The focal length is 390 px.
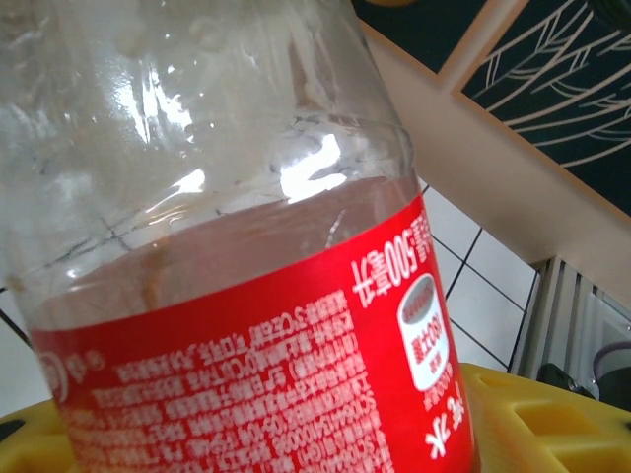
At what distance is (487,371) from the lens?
0.085 m

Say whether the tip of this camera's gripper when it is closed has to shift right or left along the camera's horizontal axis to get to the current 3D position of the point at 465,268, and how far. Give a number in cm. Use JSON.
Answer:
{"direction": "right", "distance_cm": 19.8}

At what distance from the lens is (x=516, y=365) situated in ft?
1.464

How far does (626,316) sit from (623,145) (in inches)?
10.35

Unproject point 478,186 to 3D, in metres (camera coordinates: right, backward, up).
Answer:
(0.264, -0.620, 0.083)

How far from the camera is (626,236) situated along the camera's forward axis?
0.543 meters

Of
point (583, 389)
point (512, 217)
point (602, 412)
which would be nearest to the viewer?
point (602, 412)

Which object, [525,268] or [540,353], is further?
[525,268]

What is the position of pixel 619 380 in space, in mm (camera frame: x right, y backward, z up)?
(262, -330, -122)

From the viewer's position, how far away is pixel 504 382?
0.078 m

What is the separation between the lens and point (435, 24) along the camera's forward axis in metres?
0.534

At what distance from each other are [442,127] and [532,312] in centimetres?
29.9

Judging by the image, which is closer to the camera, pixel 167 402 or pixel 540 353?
pixel 167 402

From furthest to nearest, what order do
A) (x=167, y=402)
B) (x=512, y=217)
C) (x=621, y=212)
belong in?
1. (x=512, y=217)
2. (x=621, y=212)
3. (x=167, y=402)

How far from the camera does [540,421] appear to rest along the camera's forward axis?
0.070 meters

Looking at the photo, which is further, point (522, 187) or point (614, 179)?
point (522, 187)

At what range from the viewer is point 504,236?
64.0cm

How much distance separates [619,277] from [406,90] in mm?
426

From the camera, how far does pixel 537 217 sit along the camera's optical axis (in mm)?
595

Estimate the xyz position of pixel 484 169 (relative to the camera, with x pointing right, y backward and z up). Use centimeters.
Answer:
(26.5, -60.1, 10.6)

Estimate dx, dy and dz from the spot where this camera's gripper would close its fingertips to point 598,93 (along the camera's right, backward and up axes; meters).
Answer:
(0.351, -0.383, 0.214)

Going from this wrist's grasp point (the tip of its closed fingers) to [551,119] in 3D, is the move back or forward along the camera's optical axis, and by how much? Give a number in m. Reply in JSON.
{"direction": "forward", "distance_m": 0.424}

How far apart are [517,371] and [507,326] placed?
5.7 centimetres

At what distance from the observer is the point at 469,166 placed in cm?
61.0

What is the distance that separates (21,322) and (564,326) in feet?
1.979

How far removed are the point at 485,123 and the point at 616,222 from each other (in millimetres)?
227

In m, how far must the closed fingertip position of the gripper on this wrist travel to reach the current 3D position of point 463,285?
0.441
